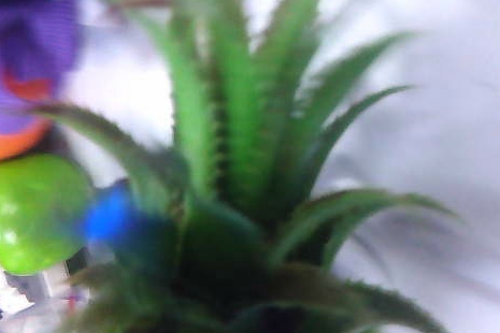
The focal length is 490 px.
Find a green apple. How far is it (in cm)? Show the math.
Location: (26, 213)
Edges: (15, 159), (61, 261)
Size in pixels = √((61 − 15)² + (261 − 159)²) = 112 px
Physical size ≈ 7.5 cm
Distance = focal length × physical size ÷ size in pixels = 490 × 7.5 ÷ 112 = 32.8 cm
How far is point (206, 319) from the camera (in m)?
0.080
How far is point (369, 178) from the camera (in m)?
0.134
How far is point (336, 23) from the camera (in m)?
0.126
